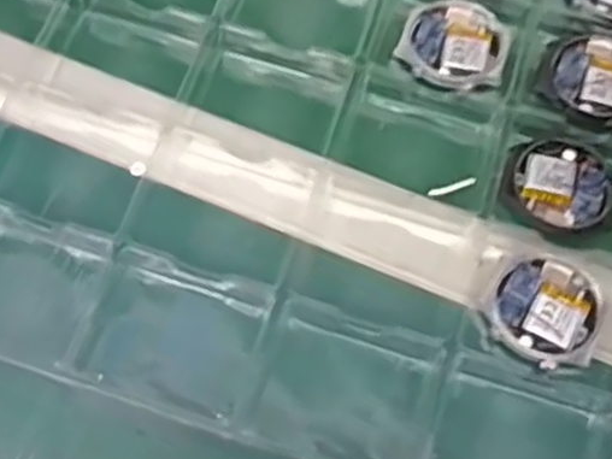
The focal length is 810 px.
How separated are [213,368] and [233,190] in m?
0.083

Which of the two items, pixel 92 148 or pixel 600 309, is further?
pixel 92 148

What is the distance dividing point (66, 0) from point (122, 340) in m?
0.169

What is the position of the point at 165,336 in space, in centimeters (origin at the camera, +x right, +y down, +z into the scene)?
(-5.9, 4.5, 33.5)

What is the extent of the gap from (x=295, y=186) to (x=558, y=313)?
125 millimetres

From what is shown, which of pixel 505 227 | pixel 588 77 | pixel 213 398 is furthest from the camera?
pixel 588 77

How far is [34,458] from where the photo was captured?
0.316 m

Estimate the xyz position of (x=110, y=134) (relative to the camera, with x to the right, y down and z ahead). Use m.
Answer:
(-0.093, -0.045, 0.377)

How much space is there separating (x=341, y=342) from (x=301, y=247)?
0.152 feet

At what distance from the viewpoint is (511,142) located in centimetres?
36.6

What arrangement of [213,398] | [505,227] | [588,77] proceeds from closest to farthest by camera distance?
1. [213,398]
2. [505,227]
3. [588,77]

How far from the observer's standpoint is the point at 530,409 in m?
0.339

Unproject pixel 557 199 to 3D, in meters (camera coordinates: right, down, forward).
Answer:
(0.111, -0.013, 0.364)

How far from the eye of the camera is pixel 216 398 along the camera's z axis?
0.319 metres

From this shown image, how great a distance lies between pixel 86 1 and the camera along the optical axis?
395 mm

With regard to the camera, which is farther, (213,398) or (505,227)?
(505,227)

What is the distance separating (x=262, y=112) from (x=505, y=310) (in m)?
0.144

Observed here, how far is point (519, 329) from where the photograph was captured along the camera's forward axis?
1.114ft

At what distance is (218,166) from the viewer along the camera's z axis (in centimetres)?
36.3

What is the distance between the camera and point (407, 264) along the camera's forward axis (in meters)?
0.353

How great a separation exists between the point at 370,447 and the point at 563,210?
0.136m

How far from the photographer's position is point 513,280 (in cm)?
34.8

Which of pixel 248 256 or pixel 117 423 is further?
pixel 248 256
